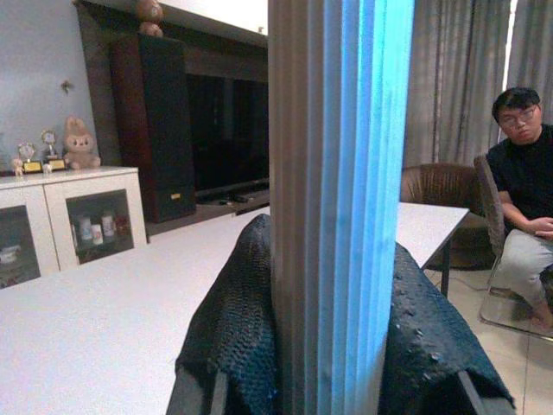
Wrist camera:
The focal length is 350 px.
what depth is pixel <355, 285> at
The depth is 5.7 centimeters.

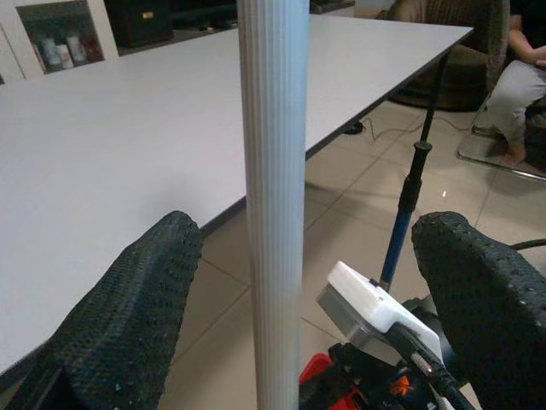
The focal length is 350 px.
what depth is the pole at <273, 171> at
The depth is 9.0 centimeters.

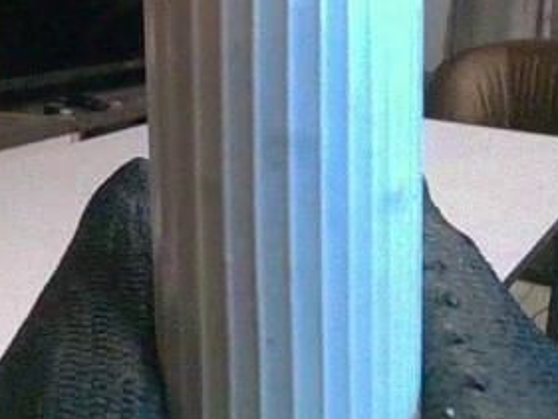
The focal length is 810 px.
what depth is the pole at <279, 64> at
The depth is 5.8 centimeters.

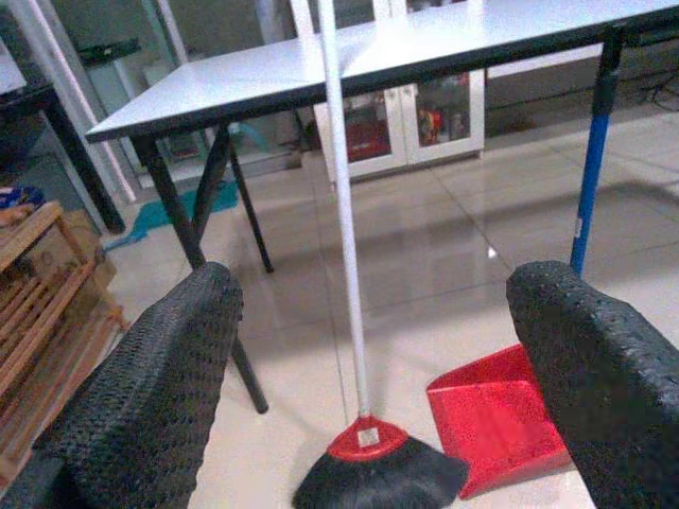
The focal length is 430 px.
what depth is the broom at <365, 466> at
The depth is 77.6 centimeters.

